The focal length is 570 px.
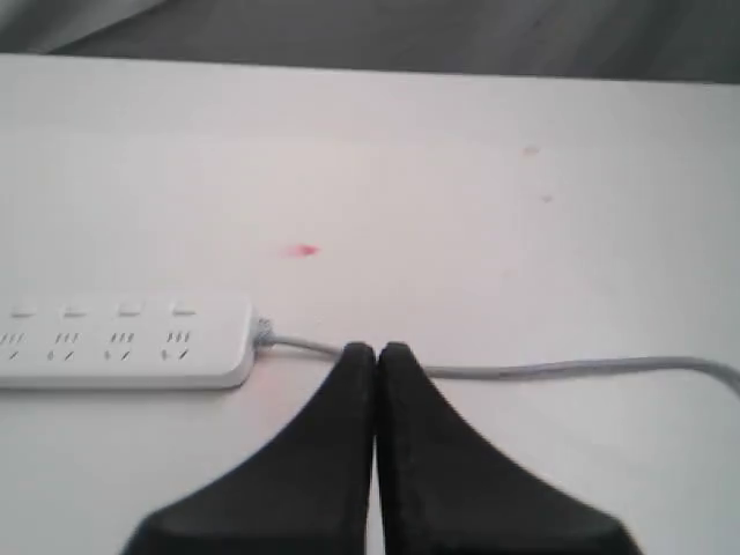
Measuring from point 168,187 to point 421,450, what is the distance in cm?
54.9

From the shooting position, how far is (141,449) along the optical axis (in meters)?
0.389

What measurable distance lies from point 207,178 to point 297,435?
53.4 cm

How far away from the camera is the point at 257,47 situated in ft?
3.353

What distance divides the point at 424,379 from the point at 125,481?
1.151 ft

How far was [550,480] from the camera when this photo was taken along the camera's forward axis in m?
0.361

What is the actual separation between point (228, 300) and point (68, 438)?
5.58 inches

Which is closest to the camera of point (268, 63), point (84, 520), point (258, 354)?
point (84, 520)

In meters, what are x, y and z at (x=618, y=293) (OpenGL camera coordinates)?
(0.196, -0.032, -0.451)

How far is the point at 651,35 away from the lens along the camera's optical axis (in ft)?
3.145

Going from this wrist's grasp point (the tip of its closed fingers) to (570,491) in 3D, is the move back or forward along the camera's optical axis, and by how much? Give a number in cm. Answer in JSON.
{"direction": "forward", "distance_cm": 23.6}

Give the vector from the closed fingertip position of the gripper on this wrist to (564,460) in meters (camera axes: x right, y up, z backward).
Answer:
(0.124, -0.100, -0.248)

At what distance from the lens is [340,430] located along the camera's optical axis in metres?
0.080

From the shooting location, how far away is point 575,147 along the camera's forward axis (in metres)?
0.573

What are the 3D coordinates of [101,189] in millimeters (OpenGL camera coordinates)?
(-271, 65, -581)

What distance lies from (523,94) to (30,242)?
526 mm

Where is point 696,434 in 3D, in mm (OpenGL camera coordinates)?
(213, -118, -374)

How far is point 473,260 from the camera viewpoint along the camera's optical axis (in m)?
0.484

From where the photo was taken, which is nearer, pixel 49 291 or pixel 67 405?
pixel 67 405

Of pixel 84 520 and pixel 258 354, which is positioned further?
pixel 258 354

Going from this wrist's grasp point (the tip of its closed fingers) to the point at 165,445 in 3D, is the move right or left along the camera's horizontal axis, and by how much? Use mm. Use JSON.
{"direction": "left", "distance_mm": 139}

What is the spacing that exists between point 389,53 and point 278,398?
76.0 cm

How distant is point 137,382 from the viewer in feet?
1.304

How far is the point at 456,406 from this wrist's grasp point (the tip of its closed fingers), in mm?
294

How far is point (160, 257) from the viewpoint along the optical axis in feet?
1.681

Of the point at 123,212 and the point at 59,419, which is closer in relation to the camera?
the point at 59,419

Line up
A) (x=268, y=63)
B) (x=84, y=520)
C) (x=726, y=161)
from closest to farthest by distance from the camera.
(x=84, y=520) < (x=726, y=161) < (x=268, y=63)
